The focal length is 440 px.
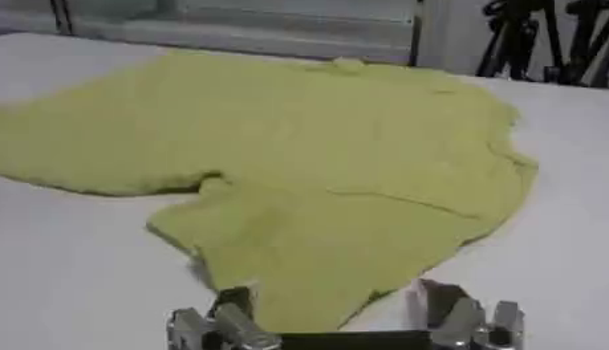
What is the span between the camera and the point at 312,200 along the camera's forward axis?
307 millimetres

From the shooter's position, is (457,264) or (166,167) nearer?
(457,264)

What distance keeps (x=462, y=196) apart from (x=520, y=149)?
0.134m

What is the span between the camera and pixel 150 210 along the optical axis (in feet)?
1.009

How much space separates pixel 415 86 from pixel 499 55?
25.63 inches

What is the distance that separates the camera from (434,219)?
285mm

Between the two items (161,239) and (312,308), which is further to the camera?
(161,239)

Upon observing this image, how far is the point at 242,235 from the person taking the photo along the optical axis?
268 millimetres

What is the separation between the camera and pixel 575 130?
448mm

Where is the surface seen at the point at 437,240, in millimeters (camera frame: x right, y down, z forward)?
(82, 40, 265)

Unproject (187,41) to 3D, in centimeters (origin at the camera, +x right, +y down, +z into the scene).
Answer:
(-32.3, -36.9, 126.9)

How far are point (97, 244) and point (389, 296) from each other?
177 millimetres

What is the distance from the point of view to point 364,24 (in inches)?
53.00

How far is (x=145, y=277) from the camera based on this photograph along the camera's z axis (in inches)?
9.58

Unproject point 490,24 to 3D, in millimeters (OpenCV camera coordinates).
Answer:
(455, -367, 1068)

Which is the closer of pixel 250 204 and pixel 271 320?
pixel 271 320

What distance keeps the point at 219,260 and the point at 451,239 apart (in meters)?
0.140

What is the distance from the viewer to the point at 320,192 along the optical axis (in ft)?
1.044

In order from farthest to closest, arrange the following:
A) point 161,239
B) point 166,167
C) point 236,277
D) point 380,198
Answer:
point 166,167, point 380,198, point 161,239, point 236,277

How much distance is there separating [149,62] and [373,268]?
543 mm

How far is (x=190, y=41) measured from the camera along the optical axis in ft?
4.153

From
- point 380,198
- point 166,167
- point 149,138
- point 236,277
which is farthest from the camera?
point 149,138

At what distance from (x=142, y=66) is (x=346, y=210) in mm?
460
